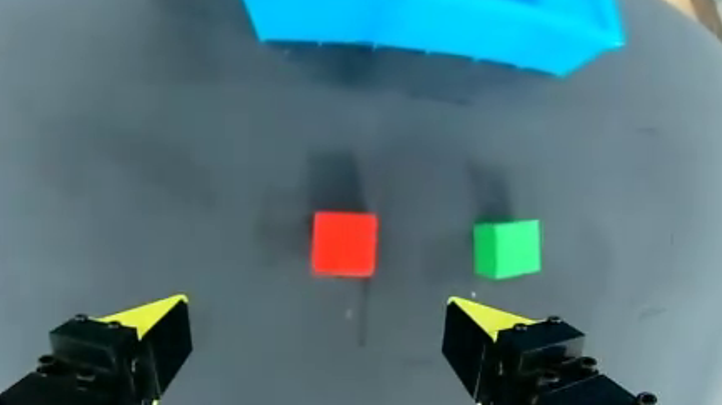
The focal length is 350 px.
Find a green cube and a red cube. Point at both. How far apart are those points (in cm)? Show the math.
Green cube: pixel (507, 249), depth ≈ 16.7 cm
Red cube: pixel (344, 235), depth ≈ 16.8 cm
Gap in the image plane ≈ 9.0 cm
Depth gap = 16.8 − 16.7 = 0.1 cm
Straight-line distance = √(gap in the image plane² + depth gap²) = √(9.0² + 0.1²) = 9.0 cm
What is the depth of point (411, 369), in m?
0.187
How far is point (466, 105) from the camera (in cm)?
20.7
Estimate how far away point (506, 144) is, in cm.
20.4
